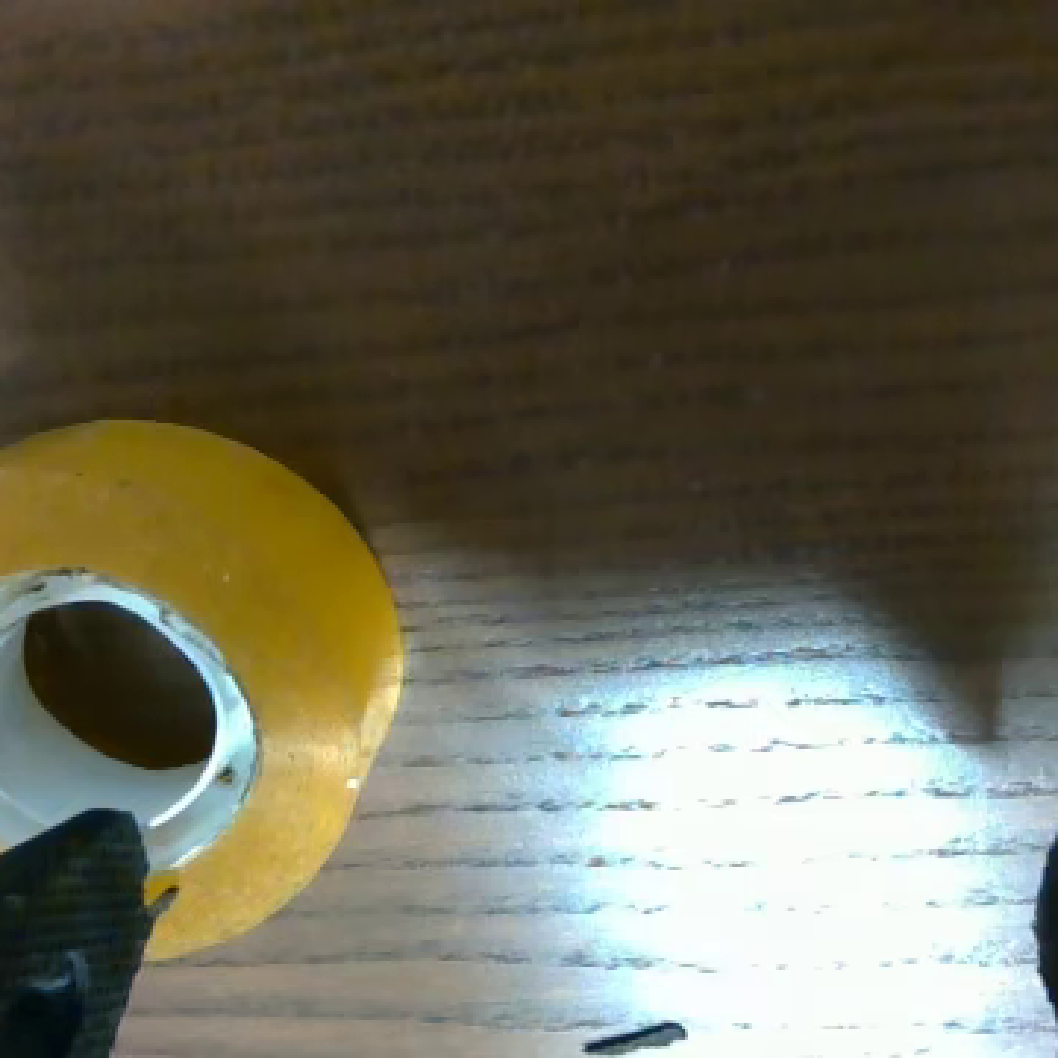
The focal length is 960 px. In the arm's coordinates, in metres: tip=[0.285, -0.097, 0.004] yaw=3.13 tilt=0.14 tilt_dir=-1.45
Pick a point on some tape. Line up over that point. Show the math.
Tape: at (98, 636)
Where the gripper would land: (580, 774)
Error right in the picture ≈ -0.054 m
Error up in the picture ≈ 0.016 m
Picture right, in the arm's axes = (cos(yaw), sin(yaw)) = (cos(3.13), sin(3.13)) = (-1.000, 0.012)
Picture up, in the arm's axes = (-sin(yaw), cos(yaw)) = (-0.012, -1.000)
Move = error right × picture right + error up × picture up = -0.054 × (-1.000, 0.012) + 0.016 × (-0.012, -1.000) = (0.054, -0.017) m
New position = tip + move = (0.285, -0.097) + (0.054, -0.017) = (0.339, -0.114) m
Length of the move = √(0.054² + (-0.017)²) = 0.057 m
Already lined up (within 0.02 m)? 0.057 ≥ 0.02, so no
